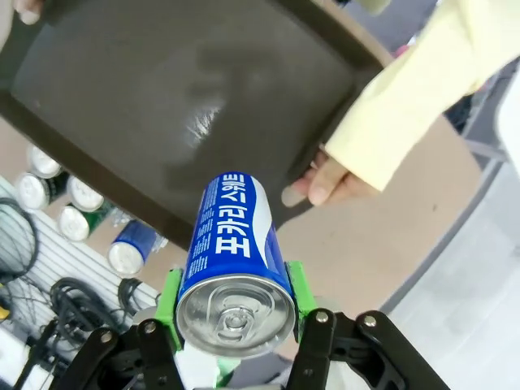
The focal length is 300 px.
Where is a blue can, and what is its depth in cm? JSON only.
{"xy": [236, 306], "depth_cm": 11.3}
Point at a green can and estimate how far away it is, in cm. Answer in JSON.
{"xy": [76, 223], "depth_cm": 32.0}
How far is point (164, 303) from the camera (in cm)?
10.8
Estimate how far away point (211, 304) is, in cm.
11.1
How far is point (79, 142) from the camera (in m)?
0.280
